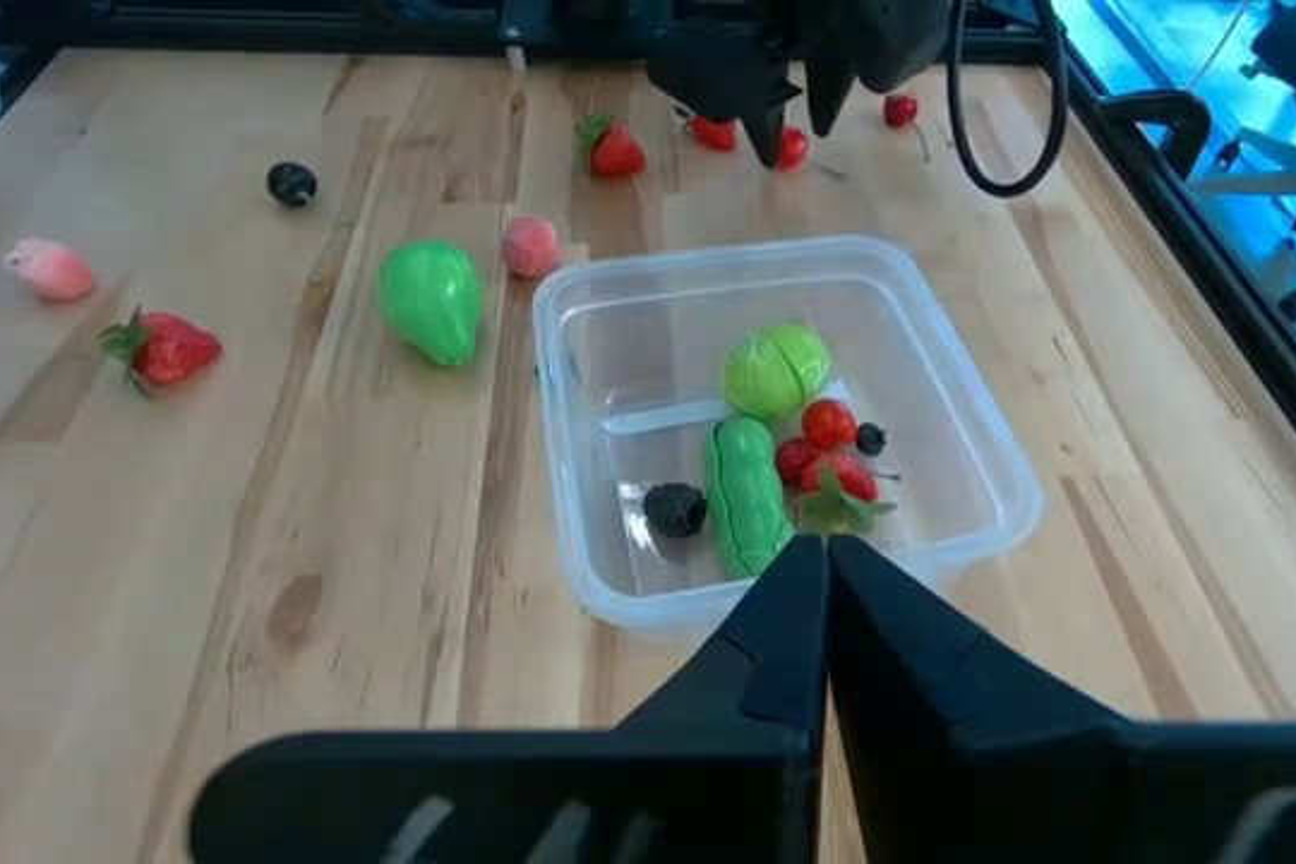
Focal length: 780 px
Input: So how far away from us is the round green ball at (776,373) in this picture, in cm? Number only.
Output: 35.6
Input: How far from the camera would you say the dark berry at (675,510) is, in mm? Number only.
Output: 324
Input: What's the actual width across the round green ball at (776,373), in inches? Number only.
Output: 2.1
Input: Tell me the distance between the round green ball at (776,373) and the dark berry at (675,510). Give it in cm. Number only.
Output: 8.0
